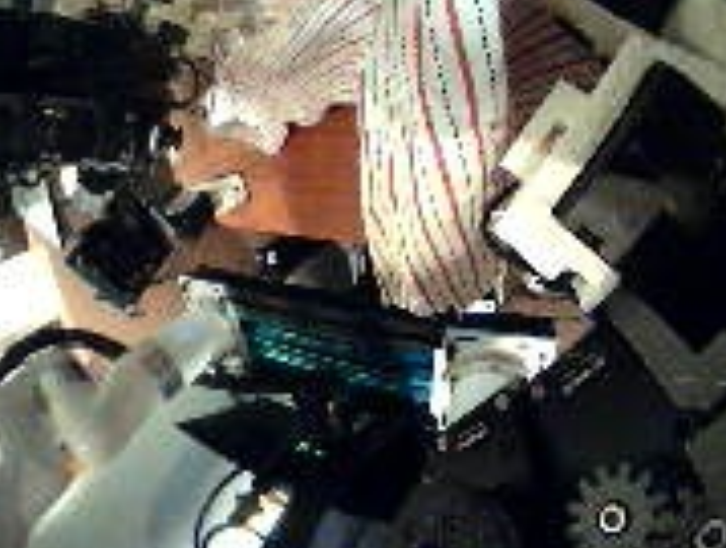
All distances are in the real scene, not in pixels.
distance from pixel x=379, y=310 to pixel x=529, y=343:
19 cm
distance from pixel x=444, y=351 to pixel x=237, y=119:
33 cm
distance from pixel x=216, y=371 to pixel x=261, y=416:
12 cm
pixel x=529, y=343 depth:
31 cm
pixel x=379, y=310 distance from viewpoint:
39 cm
depth of pixel x=261, y=416:
56 cm
pixel x=484, y=375/pixel x=237, y=119 farther from lens:
Pixel x=484, y=375
sensor-to-pixel x=216, y=371 distance:
55 cm
